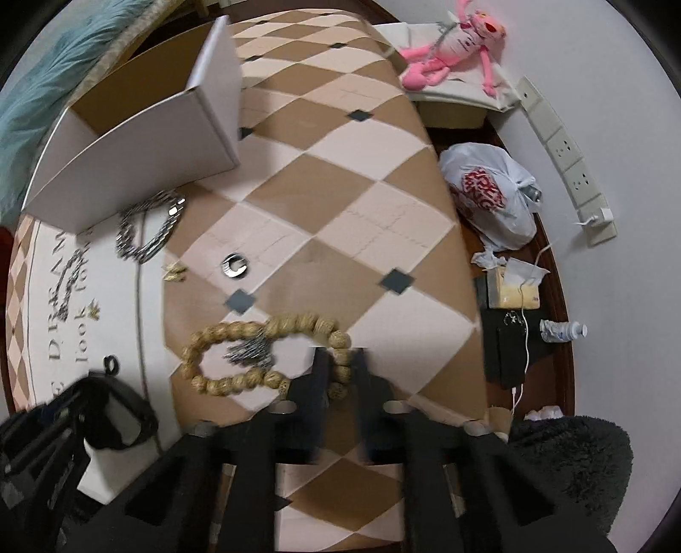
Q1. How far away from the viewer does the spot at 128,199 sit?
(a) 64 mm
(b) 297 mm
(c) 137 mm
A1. c

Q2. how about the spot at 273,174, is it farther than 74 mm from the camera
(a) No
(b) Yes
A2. b

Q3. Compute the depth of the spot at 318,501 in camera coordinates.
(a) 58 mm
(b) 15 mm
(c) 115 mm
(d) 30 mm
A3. c

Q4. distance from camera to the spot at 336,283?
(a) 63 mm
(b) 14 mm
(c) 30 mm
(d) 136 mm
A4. d

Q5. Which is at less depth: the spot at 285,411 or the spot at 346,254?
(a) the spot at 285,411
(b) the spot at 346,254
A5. a

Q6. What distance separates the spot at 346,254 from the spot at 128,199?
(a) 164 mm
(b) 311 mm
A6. a

